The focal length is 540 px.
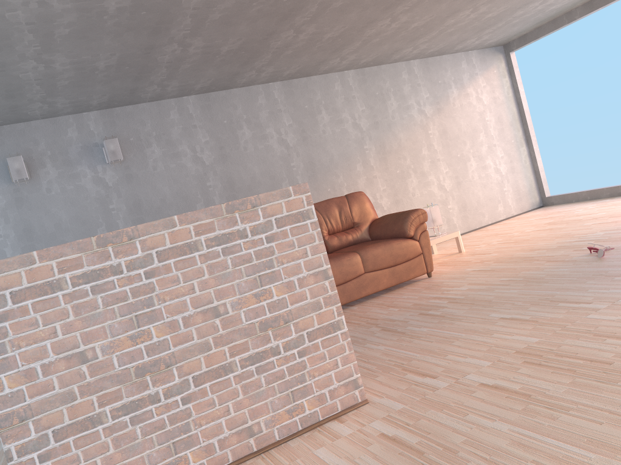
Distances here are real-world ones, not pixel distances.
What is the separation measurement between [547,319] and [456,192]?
4620mm

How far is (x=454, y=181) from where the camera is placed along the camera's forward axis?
7.41 m

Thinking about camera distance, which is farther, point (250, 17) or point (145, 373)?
point (250, 17)

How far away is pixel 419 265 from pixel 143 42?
3.00 meters

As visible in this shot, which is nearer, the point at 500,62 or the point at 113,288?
the point at 113,288

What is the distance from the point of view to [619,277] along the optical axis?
3390 millimetres

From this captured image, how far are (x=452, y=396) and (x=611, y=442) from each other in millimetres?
721

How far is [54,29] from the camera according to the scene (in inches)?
135

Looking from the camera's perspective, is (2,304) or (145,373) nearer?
(2,304)

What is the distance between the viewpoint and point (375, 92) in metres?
6.96

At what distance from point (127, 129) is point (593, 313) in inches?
184

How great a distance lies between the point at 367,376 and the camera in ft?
9.30

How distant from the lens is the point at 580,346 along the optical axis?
2.46m

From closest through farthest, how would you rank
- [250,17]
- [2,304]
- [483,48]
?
[2,304] < [250,17] < [483,48]

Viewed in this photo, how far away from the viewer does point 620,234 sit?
4662mm

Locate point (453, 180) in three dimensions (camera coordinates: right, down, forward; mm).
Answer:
(1965, -722, 7398)

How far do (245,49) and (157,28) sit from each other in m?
1.14

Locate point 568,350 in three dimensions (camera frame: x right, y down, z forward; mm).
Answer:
(1180, 539, 2460)

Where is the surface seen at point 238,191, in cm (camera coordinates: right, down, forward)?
(-82, -47, 611)

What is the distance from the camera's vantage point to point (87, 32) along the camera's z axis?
3.63 metres

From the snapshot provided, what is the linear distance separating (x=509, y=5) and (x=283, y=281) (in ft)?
16.2

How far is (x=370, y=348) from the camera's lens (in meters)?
3.32

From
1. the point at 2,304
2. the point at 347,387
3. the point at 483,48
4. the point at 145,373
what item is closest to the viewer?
the point at 2,304
